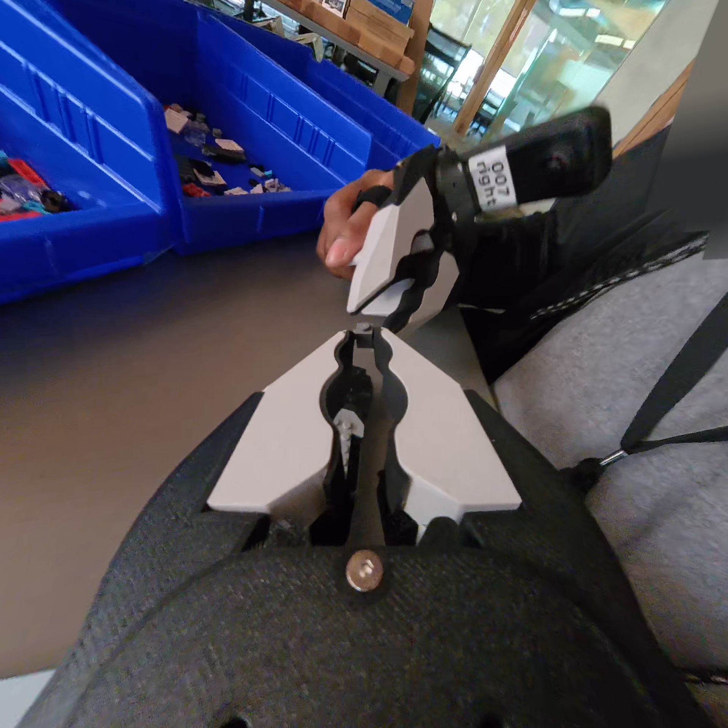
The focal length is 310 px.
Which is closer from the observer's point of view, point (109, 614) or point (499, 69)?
point (109, 614)

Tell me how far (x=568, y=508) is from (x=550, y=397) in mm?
224

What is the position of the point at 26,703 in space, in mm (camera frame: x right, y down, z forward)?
(-107, 108, 97)

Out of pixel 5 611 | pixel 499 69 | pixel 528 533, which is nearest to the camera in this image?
pixel 528 533

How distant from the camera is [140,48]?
0.336 meters

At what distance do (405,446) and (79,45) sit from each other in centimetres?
28.6

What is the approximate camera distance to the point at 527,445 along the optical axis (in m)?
0.077

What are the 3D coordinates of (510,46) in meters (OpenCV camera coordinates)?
(2.076, -4.516, 4.338)

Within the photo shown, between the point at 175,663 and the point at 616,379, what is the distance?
10.89 inches

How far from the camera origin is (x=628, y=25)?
3.589 m

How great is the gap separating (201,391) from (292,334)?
3.22 inches

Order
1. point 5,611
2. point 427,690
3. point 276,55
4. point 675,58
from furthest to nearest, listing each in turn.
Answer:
point 675,58 → point 276,55 → point 5,611 → point 427,690

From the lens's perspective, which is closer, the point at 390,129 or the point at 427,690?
the point at 427,690

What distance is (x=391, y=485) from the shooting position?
7.9 cm

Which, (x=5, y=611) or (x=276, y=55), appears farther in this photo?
(x=276, y=55)

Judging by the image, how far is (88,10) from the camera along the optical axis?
0.292 m

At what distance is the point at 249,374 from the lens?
0.205 meters

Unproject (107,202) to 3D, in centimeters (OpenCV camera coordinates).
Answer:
(-17.2, -10.9, 20.6)

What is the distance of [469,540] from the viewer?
0.199 feet

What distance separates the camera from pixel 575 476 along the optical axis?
0.208m

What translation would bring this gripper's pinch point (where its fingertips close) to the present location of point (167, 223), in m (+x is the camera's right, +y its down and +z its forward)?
(-0.126, -0.074, 0.044)

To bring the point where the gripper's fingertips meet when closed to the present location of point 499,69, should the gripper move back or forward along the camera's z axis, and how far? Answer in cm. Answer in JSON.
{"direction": "forward", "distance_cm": 448.9}

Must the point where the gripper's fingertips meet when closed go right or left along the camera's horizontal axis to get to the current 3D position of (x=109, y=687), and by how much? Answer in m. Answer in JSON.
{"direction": "left", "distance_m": 0.033}

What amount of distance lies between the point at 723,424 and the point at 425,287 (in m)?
0.179

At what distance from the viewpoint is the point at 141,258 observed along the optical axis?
216mm

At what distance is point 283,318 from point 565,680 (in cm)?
24.2

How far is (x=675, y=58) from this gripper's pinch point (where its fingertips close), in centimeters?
517.4
